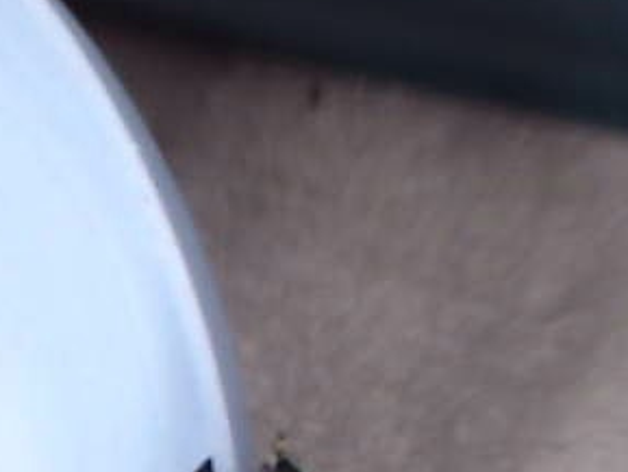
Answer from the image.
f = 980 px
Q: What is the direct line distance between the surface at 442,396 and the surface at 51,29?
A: About 14.2 cm.
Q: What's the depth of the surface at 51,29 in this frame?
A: About 10.9 cm.
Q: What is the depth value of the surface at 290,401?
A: About 23.0 cm.
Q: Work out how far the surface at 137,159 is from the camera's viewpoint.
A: About 10.6 cm.
